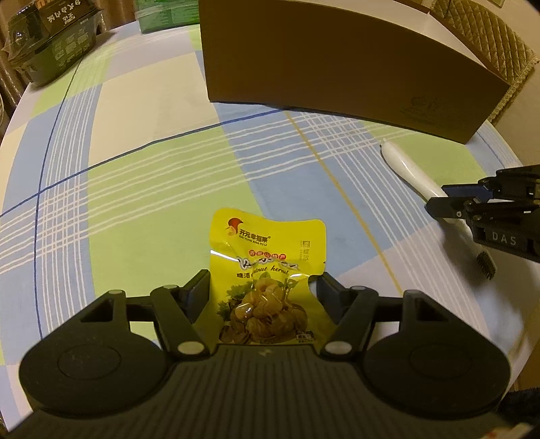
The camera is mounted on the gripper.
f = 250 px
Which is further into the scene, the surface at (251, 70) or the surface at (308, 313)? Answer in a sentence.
Of the surface at (251, 70) and the surface at (308, 313), the one farther from the camera is the surface at (251, 70).
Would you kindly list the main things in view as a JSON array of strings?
["yellow snack packet", "black gripper", "brown box", "white stick-like object", "second black gripper", "striped tablecloth", "dark green object"]
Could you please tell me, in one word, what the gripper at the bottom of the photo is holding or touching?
Packet
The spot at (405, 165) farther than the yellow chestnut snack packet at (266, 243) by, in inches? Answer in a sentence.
The depth of the spot at (405, 165) exceeds that of the yellow chestnut snack packet at (266, 243) by 1.8 inches.
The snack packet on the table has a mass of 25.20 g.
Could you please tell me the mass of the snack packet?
The snack packet has a mass of 25.20 g.
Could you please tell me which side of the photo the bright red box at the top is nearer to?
The box is brown, nearer the right.
